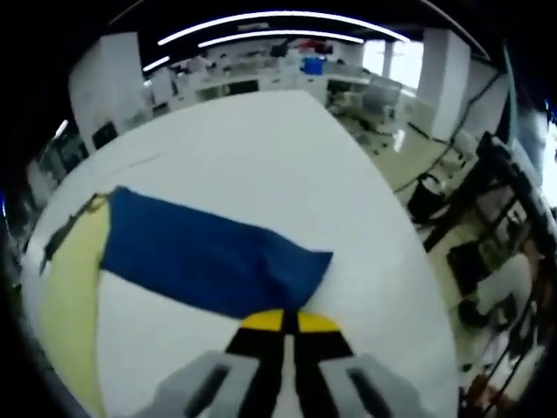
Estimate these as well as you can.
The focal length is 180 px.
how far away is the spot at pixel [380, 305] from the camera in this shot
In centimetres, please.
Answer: 13.7cm
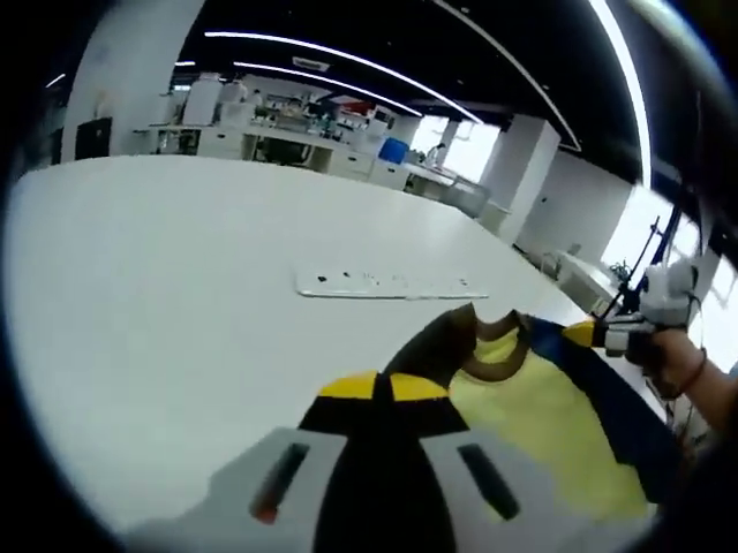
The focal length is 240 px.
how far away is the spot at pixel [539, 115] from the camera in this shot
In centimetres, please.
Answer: 312.1cm
